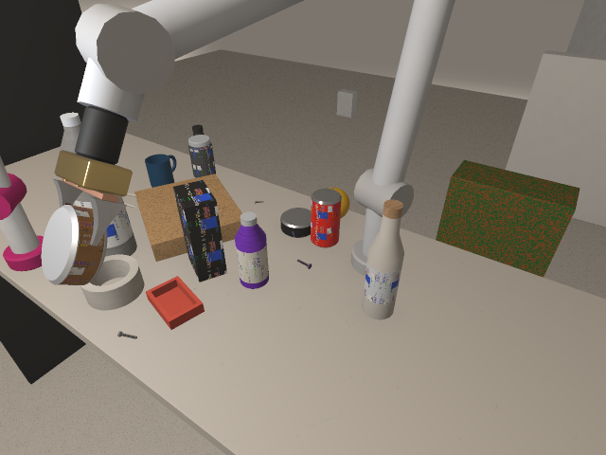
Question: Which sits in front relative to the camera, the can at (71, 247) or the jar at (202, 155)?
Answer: can

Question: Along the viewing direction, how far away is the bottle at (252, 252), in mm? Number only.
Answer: 740

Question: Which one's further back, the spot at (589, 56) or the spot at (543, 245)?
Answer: spot at (589, 56)

